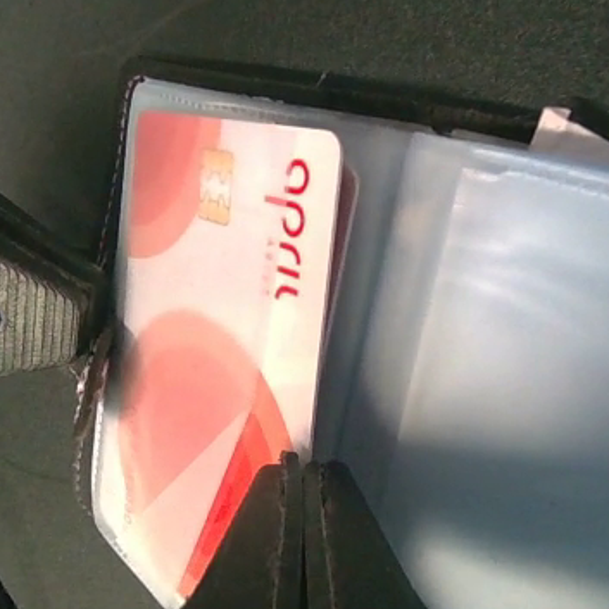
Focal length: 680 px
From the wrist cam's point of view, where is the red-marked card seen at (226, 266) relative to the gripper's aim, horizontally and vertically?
left: 1.2 cm; up: 2.4 cm
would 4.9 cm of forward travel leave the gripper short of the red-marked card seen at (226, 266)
no
